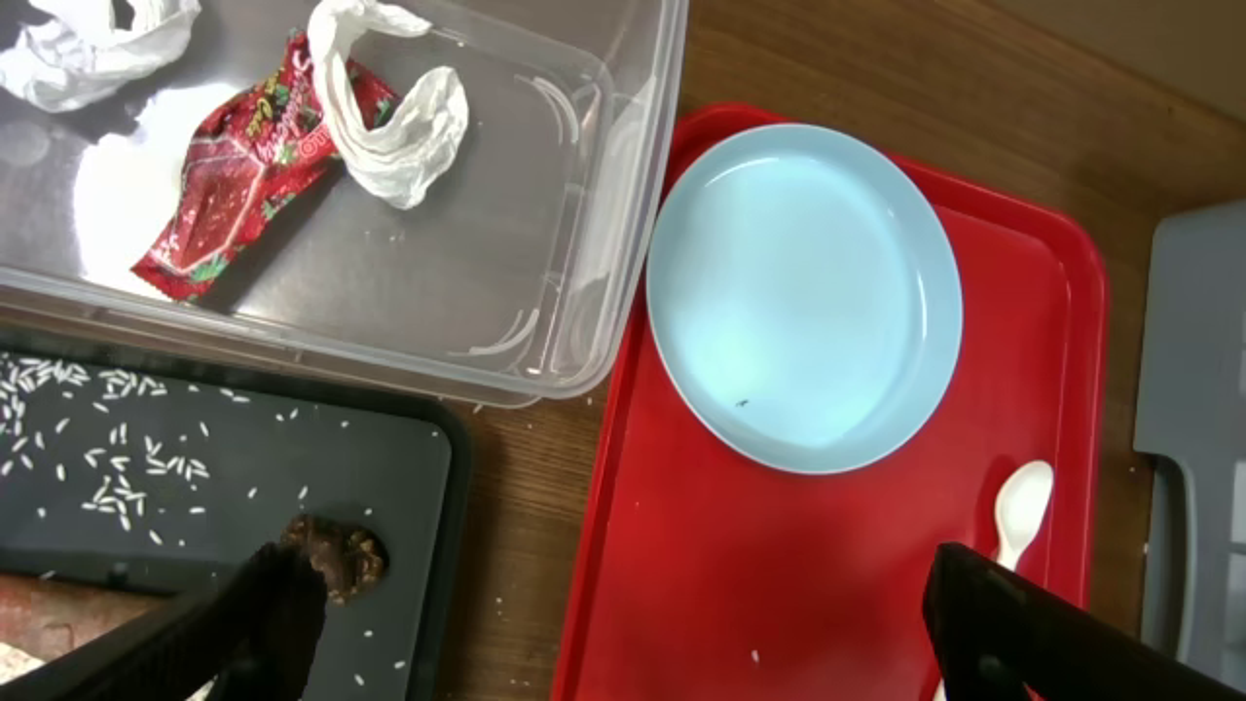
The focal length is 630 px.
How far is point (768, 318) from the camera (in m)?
0.341
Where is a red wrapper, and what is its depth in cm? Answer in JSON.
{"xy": [232, 166], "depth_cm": 26.8}
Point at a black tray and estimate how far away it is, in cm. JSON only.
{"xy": [195, 468], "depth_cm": 26.8}
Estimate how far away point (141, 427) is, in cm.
26.5
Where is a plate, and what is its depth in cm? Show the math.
Pixel: (803, 293)
Edges: (681, 176), (925, 420)
Apparent size = √((925 - 681)² + (420 - 176)²) = 345 px
Actual size ≈ 18.5 cm
Depth = focal length × actual size / apparent size = 630 × 18.5 / 345 = 33.8 cm
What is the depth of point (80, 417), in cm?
26.0
